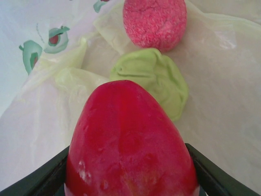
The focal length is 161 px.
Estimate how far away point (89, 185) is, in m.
0.063
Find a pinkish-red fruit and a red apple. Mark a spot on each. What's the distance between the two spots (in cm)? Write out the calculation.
Pinkish-red fruit: pixel (155, 20), depth ≈ 13.3 cm
Red apple: pixel (130, 143), depth ≈ 7.0 cm
Offset across the image ≈ 8.6 cm
Depth offset = 13.3 - 7.0 = 6.3 cm
Distance = √(offset across the image² + depth offset²) = √(8.6² + 6.3²) = 10.7 cm
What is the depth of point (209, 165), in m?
0.071
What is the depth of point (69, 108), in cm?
21.9
